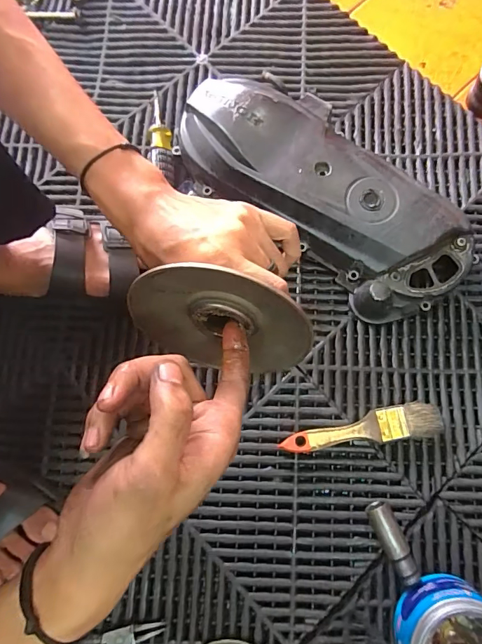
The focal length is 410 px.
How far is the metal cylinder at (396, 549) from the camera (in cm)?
43.0
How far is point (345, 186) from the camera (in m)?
0.452
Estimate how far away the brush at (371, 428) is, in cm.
45.9
